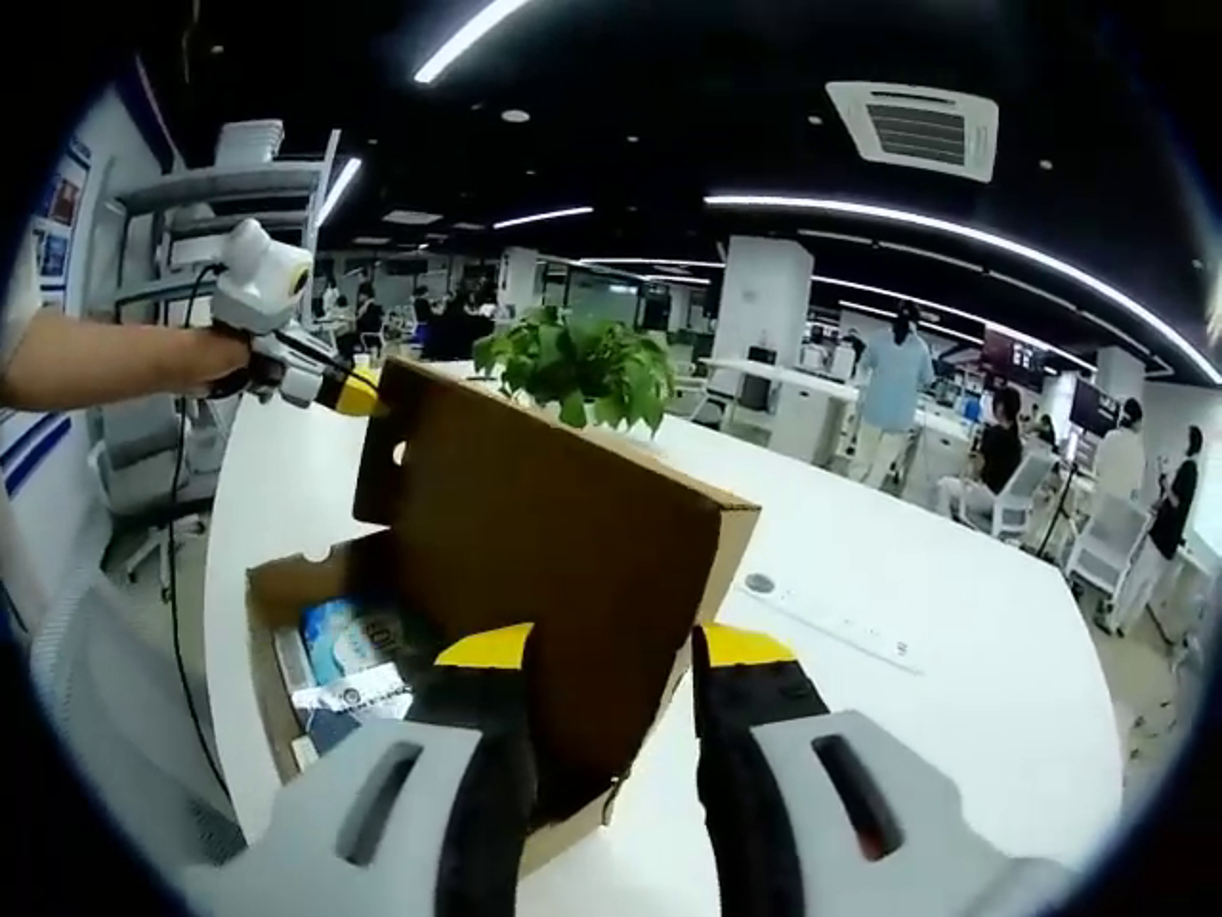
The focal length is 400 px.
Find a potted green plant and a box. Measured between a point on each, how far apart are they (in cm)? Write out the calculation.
Potted green plant: at (558, 362), depth ~ 63.3 cm
Box: at (524, 516), depth ~ 20.4 cm
Difference across the image ~ 18.3 cm
Depth difference = 63.3 - 20.4 = 42.9 cm
Total distance = sqrt(difference across the image**2 + depth difference**2) = sqrt(18.3**2 + 42.9**2) = 46.6 cm
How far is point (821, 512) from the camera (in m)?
0.69
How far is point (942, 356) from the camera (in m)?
4.34
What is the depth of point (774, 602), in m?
0.44
